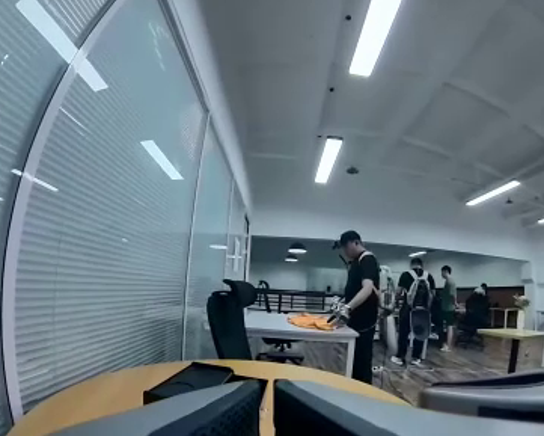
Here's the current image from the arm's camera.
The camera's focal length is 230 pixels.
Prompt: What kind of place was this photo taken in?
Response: It is an indoor office or workshop space with a glass partition along the left side.

Prompt: Between the spot at [359, 82] and the spot at [244, 139], what's the distance (feet)? Roughly is fine.
Response: 6

Prompt: Who is nearer to the camera, the spot at [189, 377] or the spot at [421, 148]?
Response: spot at [189, 377]

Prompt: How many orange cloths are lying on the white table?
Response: One

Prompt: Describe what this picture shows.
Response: A person in a black cap and dark clothes stands at a white table handling an orange cloth, while other people stand in the background of a large room with ceiling lights and blinds behind glass.

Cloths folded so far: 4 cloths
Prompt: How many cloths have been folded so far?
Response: So far, 4 cloths have been folded.

Prompt: Between the spot at [189, 377] and the spot at [214, 82], how far is it (feet)? Roughly is fine.
Response: 7

